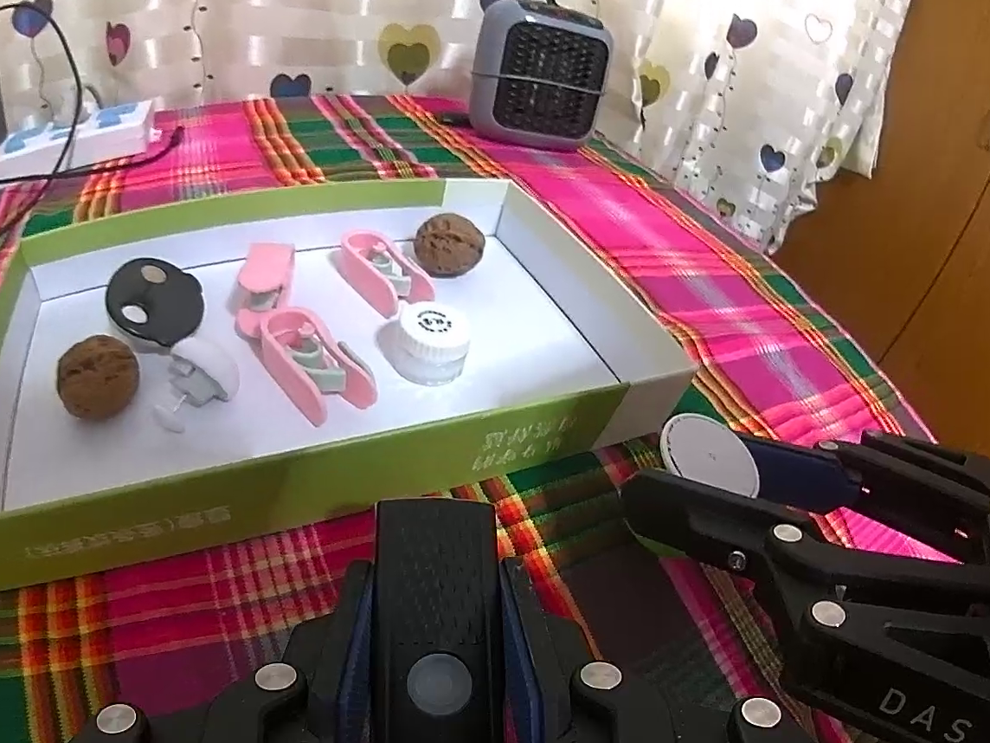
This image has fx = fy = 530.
- An arm moving in from the image's right side grabs the first object it reaches horizontally. Which is it, the black disc or the grey heater?
- The grey heater
- Explaining to a person looking back at the camera: is the grey heater on their left or right relative to the black disc?
- Left
- If each had a box made to fit it snugly and you swapped their boxes, which would rattle around loosely, the white cap @ (433, 332) or the grey heater?
- The white cap
- Would it be wrong to call the grey heater the larger one compared with the black disc?
- No
